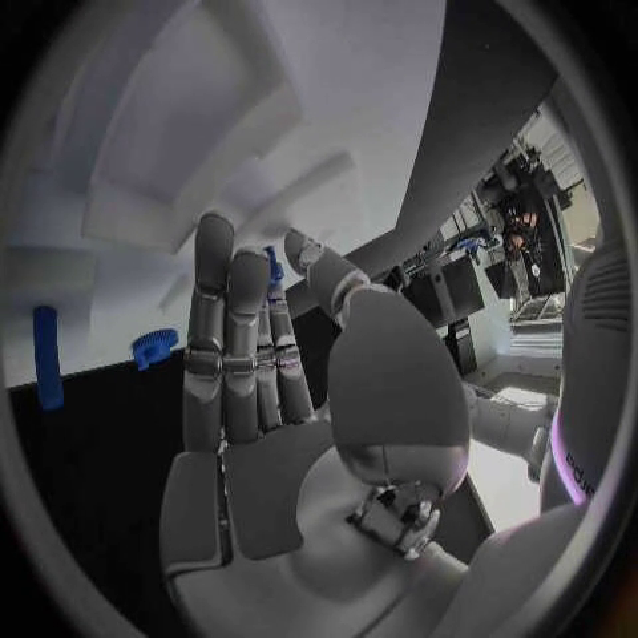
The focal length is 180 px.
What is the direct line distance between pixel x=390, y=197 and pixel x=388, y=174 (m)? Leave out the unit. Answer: 0.034
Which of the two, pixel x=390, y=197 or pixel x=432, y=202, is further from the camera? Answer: pixel x=432, y=202
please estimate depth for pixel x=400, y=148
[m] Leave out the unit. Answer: 0.087
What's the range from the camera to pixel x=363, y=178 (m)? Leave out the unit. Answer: 0.106
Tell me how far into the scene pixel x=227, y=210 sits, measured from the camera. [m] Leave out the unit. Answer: 0.082
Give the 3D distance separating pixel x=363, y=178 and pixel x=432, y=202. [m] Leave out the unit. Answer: 0.158
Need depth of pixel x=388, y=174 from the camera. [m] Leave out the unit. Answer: 0.110
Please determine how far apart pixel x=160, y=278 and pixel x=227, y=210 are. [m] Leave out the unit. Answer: 0.065
